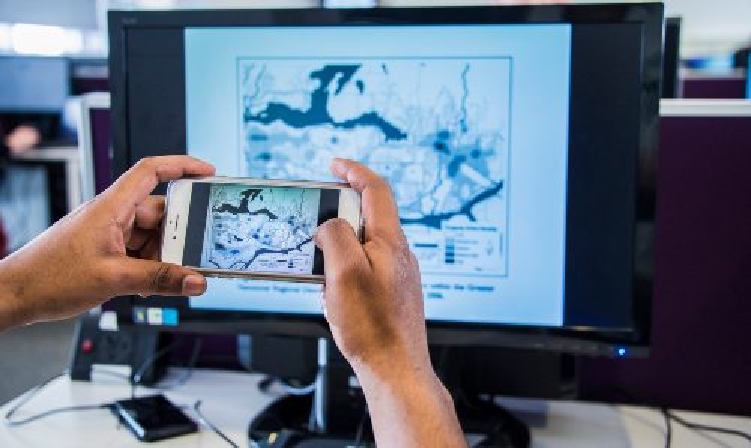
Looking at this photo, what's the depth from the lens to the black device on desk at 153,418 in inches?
38.0

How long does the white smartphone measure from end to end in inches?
5.6

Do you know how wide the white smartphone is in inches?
2.8

